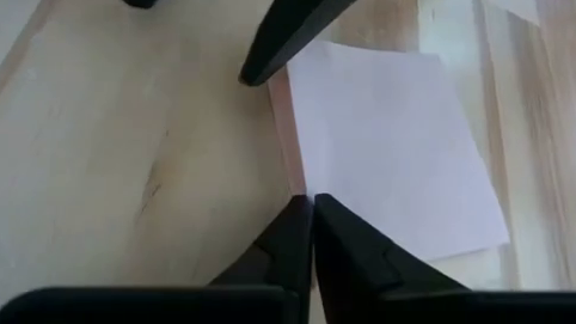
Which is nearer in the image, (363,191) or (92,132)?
(92,132)

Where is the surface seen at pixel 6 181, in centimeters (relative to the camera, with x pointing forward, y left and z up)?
(7.6, 5.7, -0.4)

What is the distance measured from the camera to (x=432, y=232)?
12.0 centimetres

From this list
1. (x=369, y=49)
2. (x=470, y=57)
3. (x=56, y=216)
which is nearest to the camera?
(x=56, y=216)

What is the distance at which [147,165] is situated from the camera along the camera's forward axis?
87 mm

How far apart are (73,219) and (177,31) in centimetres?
5.4

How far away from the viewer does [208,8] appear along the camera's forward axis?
0.353 feet

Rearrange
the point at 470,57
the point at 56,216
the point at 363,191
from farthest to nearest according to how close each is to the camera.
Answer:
1. the point at 470,57
2. the point at 363,191
3. the point at 56,216

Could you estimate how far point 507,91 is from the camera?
16.7 cm

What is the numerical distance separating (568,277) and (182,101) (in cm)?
13.9

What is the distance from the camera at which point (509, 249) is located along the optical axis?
13.0 cm

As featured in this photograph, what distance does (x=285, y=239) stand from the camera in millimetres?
77

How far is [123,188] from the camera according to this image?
83 millimetres

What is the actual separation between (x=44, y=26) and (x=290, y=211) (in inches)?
2.86

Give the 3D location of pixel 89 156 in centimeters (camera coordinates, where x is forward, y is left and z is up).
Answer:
(8.2, 4.3, 0.1)

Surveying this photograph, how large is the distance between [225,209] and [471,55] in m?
0.132

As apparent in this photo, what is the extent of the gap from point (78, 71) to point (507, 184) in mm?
143

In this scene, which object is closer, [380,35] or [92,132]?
[92,132]

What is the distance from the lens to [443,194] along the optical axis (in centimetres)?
12.7

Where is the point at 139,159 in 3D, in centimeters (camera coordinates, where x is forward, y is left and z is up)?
(8.6, 3.4, 0.1)

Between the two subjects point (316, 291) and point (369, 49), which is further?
point (369, 49)

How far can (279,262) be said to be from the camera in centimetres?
6.8

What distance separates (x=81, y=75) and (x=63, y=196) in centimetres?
2.8
